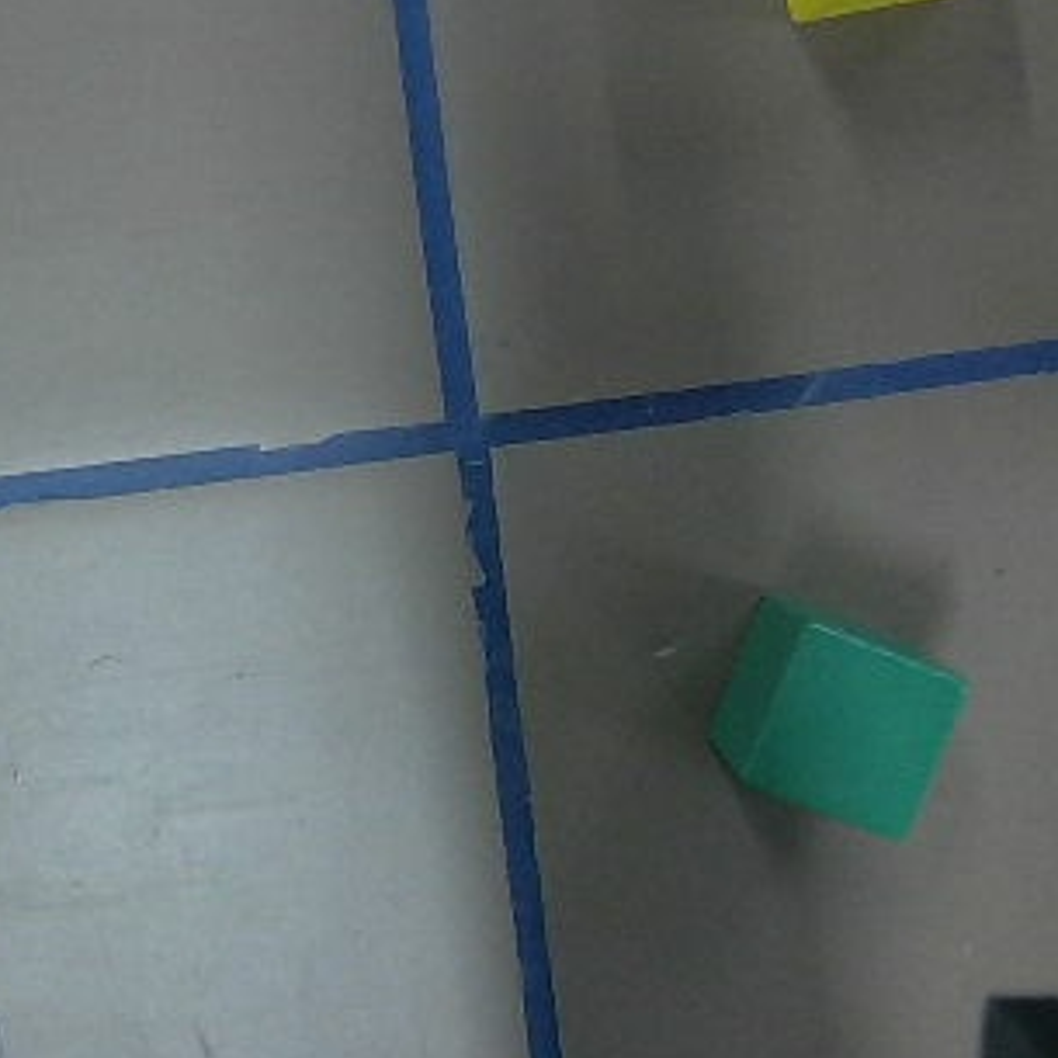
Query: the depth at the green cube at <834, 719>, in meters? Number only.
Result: 0.450
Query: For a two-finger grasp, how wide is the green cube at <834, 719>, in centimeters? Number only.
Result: 6.1
